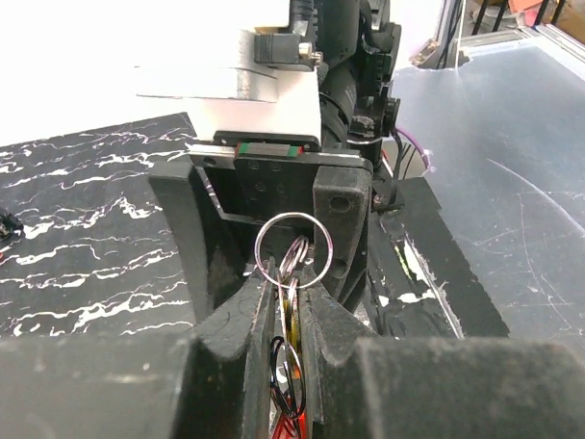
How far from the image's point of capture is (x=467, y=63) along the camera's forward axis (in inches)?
29.49

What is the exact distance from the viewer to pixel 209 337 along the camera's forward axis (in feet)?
0.25

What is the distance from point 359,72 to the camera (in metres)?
0.26

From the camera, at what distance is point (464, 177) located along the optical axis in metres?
0.54

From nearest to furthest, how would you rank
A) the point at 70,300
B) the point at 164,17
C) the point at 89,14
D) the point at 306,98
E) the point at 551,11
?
the point at 164,17 → the point at 306,98 → the point at 70,300 → the point at 89,14 → the point at 551,11

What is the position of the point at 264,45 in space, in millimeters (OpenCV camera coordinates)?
(-9, -54, 117)

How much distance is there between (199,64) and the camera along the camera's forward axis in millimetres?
116

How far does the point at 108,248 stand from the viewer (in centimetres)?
50.1

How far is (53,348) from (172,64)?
107mm

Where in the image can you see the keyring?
(294, 248)

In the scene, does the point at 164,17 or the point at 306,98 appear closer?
the point at 164,17

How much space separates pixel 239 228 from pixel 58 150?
602mm

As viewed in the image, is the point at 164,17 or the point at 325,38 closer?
the point at 164,17

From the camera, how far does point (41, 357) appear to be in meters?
0.03

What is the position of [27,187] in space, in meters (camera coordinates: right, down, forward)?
(-0.425, -0.052, 0.595)

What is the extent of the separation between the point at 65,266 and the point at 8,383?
533mm

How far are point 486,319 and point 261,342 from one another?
0.39 m

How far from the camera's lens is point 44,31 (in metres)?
0.60
